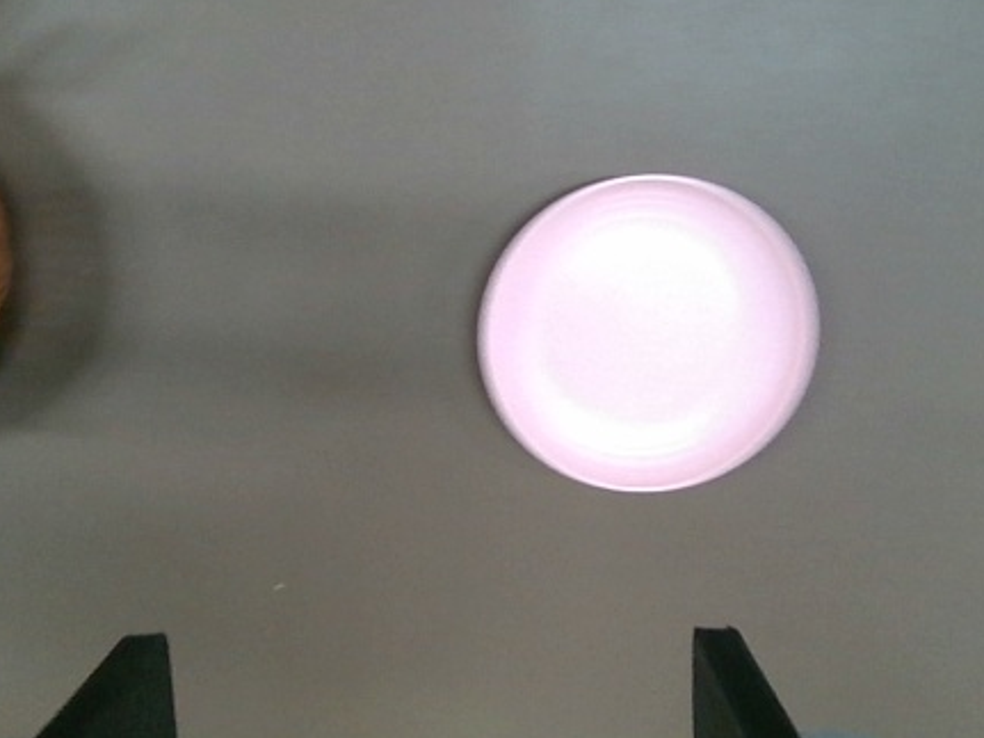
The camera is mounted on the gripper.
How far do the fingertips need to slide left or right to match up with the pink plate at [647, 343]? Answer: My estimate is 4.3 in to the right.
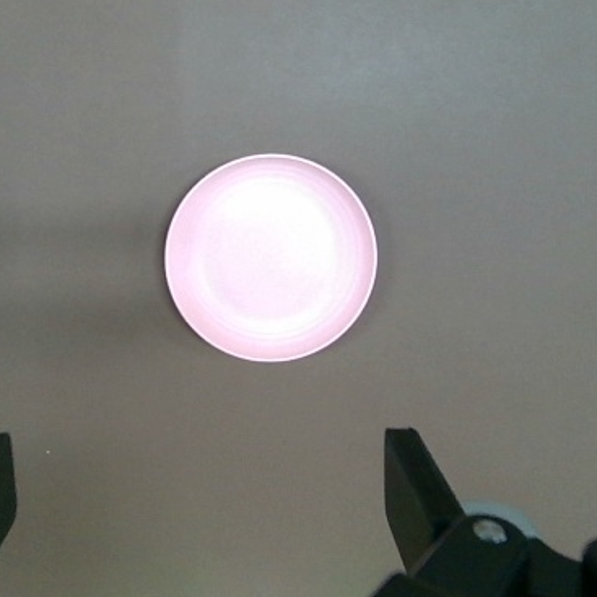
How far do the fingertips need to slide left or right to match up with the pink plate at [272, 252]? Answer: My estimate is 1.7 in to the right.
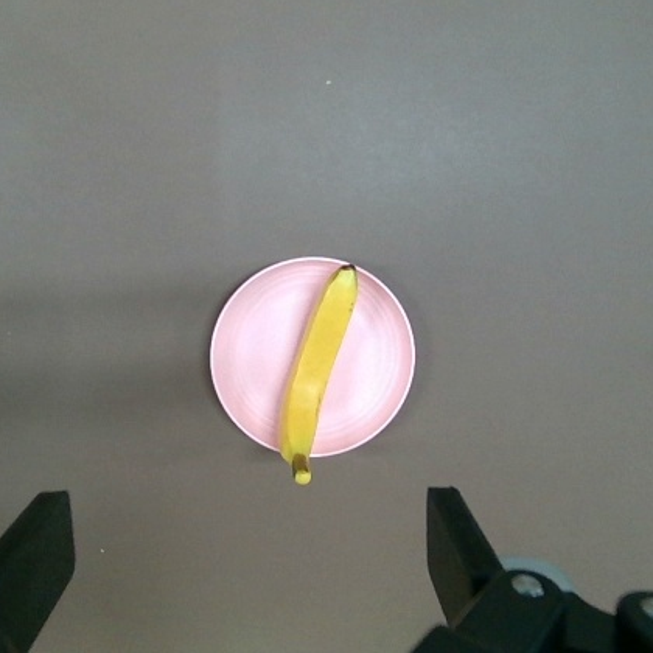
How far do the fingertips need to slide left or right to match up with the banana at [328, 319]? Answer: My estimate is 2.0 in to the right.
